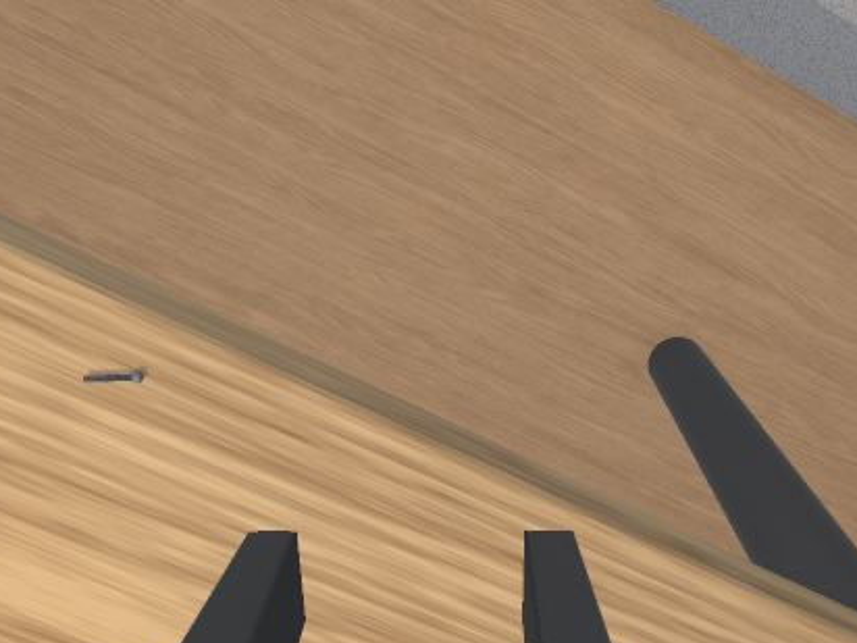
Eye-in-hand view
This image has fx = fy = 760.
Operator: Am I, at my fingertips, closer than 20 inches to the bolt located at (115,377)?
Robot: Yes.
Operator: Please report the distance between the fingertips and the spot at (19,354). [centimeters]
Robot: 27.8 centimeters.
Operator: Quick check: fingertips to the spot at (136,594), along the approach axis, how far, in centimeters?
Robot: 20.5 centimeters.
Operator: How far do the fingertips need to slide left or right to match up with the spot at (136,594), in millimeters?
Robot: 156 millimeters left.
